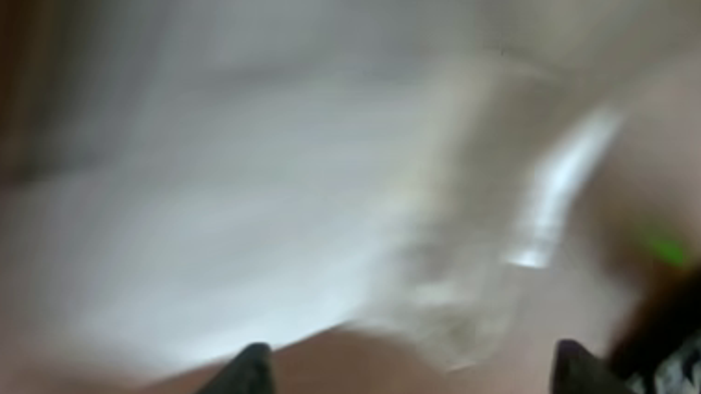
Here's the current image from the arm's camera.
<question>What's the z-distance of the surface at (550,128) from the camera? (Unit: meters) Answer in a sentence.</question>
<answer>Seen from the camera, the surface at (550,128) lies at a depth of 0.29 meters.</answer>
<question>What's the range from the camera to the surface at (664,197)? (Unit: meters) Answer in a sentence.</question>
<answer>By my estimate, the surface at (664,197) is 0.37 meters from the camera.</answer>
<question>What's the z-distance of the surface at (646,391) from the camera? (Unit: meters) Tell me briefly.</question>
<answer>The surface at (646,391) is at a depth of 0.43 meters.</answer>
